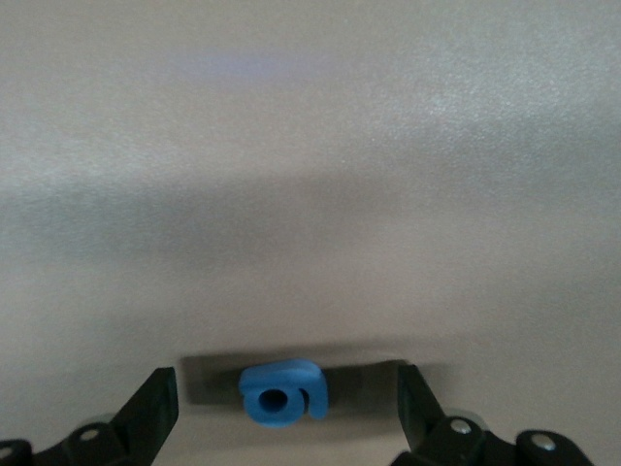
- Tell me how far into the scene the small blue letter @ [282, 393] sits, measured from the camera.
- 15 cm
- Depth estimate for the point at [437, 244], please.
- 14 cm
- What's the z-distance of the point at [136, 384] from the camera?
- 15 cm
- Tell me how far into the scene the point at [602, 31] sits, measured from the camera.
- 12 cm
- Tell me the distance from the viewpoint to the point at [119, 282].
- 15 cm
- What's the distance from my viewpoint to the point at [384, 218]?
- 14 cm
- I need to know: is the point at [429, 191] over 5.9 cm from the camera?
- yes
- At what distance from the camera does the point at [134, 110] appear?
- 13 cm
